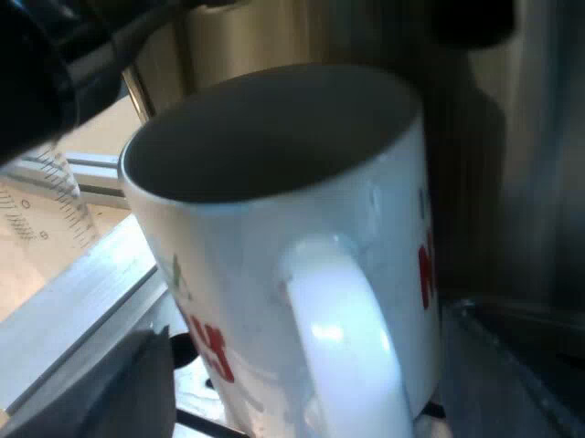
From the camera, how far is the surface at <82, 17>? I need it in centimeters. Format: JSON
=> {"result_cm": 9.2}
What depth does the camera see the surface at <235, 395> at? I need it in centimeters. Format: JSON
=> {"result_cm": 16.2}
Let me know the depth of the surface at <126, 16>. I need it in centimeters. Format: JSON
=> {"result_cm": 9.8}
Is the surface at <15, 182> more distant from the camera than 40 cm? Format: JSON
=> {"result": true}
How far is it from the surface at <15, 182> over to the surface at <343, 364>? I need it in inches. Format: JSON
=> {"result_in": 18.6}
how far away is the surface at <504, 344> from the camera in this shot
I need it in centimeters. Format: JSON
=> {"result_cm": 9.1}
